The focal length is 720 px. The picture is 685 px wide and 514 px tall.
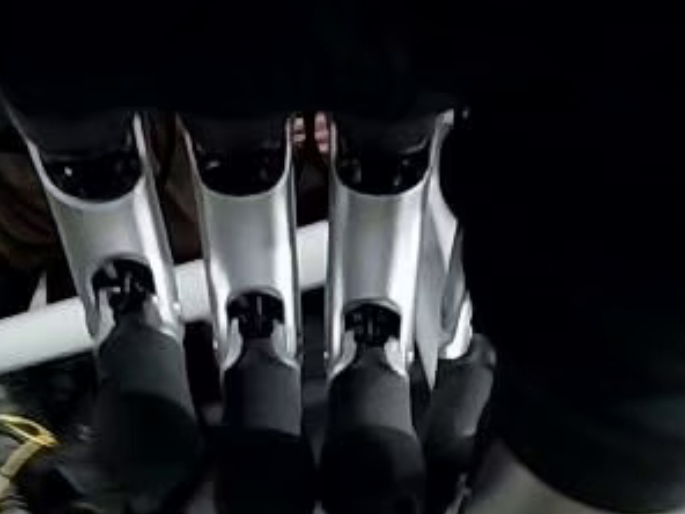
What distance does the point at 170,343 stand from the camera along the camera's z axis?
0.452ft

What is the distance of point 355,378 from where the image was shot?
134mm

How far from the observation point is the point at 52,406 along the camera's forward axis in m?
0.973

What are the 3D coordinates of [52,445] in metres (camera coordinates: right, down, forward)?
(-0.383, 0.246, 0.918)

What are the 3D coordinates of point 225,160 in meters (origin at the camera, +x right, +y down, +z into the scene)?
(-0.021, -0.017, 0.138)

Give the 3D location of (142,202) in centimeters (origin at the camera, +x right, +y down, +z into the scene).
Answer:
(-3.6, -0.9, 13.4)

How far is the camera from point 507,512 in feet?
0.324

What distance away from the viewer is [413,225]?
0.133m

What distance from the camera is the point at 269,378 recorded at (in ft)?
0.455

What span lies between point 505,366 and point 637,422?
16 millimetres

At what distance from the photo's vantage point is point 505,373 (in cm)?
8.7

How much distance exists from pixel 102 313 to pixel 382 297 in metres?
0.053

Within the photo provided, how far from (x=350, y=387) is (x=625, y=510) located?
2.22 inches

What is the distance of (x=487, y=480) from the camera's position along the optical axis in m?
0.101

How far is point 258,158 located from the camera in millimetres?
138

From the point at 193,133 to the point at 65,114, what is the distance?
59 millimetres
